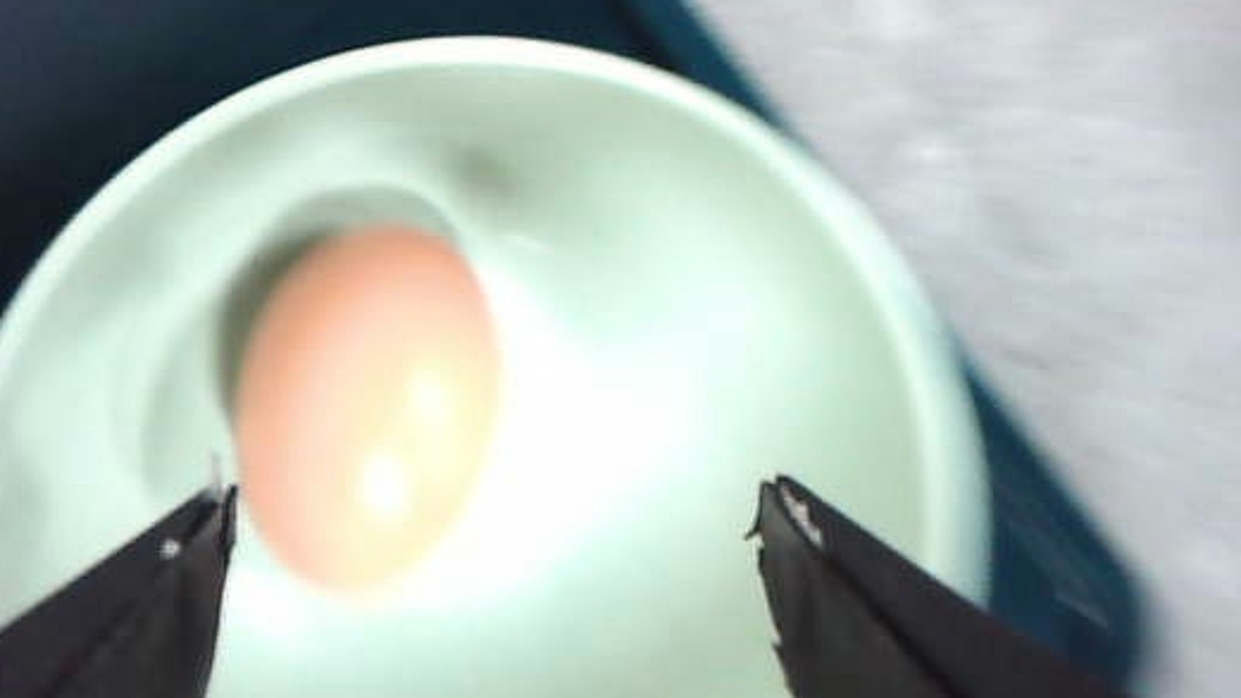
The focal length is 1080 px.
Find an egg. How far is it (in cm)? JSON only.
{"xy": [365, 399], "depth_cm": 16.7}
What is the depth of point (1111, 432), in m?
0.224
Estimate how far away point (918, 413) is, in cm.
15.4
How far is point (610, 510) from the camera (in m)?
0.202
